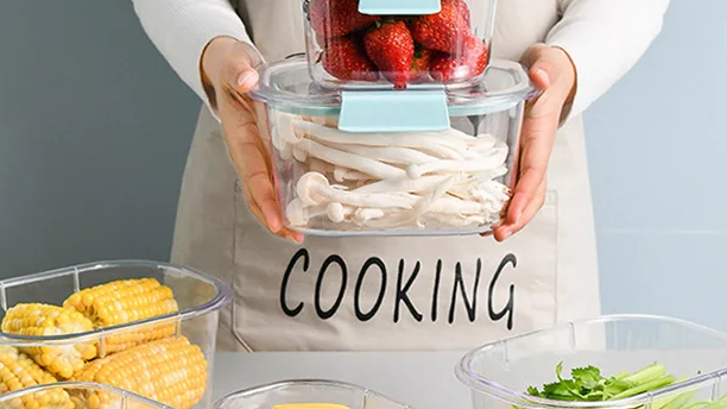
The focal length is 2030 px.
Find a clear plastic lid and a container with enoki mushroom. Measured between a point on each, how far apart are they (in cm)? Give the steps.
Clear plastic lid: pixel (328, 102), depth ≈ 143.0 cm
Container with enoki mushroom: pixel (393, 152), depth ≈ 143.4 cm
Offset across the image ≈ 5.8 cm
Depth offset = 143.4 - 143.0 = 0.4 cm
Distance = √(offset across the image² + depth offset²) = √(5.8² + 0.4²) = 5.8 cm
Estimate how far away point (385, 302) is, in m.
1.86
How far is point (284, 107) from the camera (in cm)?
144.6
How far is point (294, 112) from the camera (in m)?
1.45
